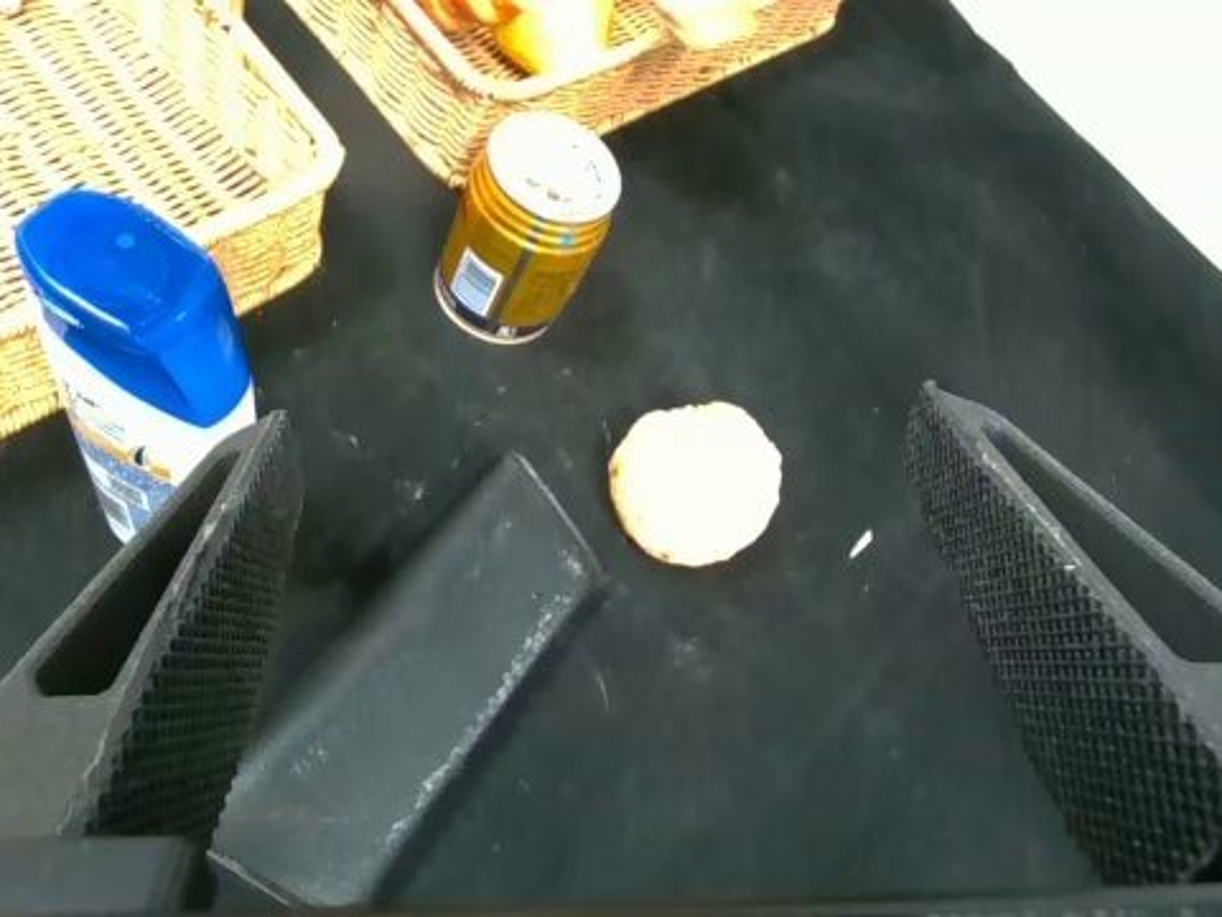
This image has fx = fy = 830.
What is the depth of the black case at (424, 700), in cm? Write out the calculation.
True size ≈ 6.1 cm
Edge pixels: (343, 641), (479, 740)
Size in pixels = √((479 - 343)² + (740 - 641)²) = 168 px
Depth = focal length · true size / size in pixels = 830 · 6.1 / 168 = 30.1 cm
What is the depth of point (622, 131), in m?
0.499
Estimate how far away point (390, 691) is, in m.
0.287
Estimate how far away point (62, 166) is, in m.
0.359
